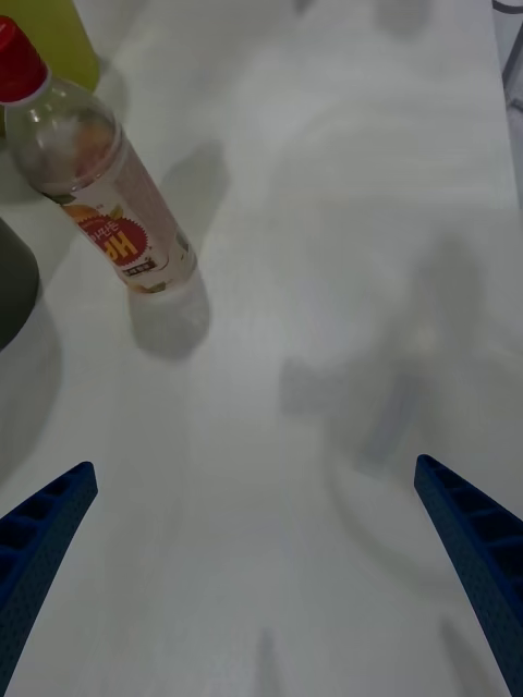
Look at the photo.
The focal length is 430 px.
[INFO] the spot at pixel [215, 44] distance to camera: 18.7 inches
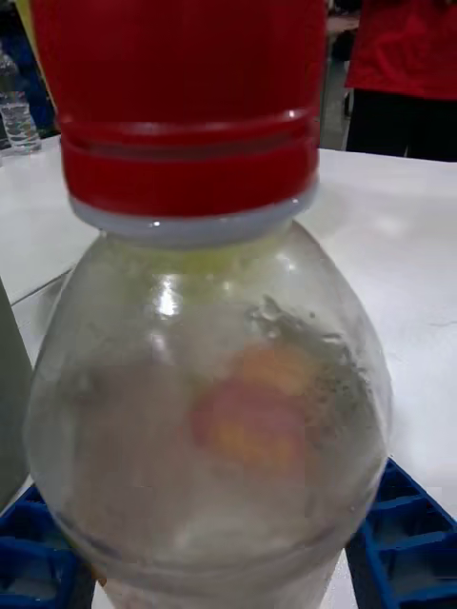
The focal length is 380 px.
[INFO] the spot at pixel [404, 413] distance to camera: 9.3 inches
